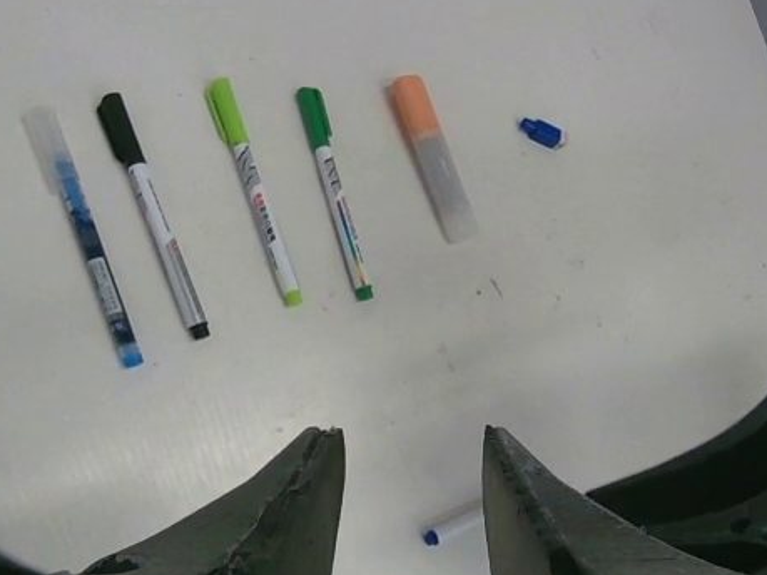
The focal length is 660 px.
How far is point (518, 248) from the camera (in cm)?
48.2
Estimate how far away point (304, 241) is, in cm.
39.8
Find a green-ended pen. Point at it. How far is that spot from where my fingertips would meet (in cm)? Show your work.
Where the fingertips would meet: pixel (410, 440), depth: about 14.9 cm
Green-ended pen: pixel (221, 96), depth: about 38.1 cm
Ahead = object depth - fingertip depth = 38.1 - 14.9 = 23.2 cm
Right of the fingertips: about -11.1 cm
Down from the fingertips: about -17.3 cm
Distance = sqrt(ahead^2 + right^2 + down^2) = sqrt(23.2^2 + (-11.1)^2 + (-17.3)^2) = 31.0 cm
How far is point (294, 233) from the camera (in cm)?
39.6
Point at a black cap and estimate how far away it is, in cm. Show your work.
Position in the image: (114, 119)
Edges: (106, 96), (131, 164)
Apparent size = sqrt((131 - 106)^2 + (164 - 96)^2) = 72 px
Real size: about 3.9 cm
Depth = focal length * real size / apparent size = 660 * 3.9 / 72 = 35.8 cm
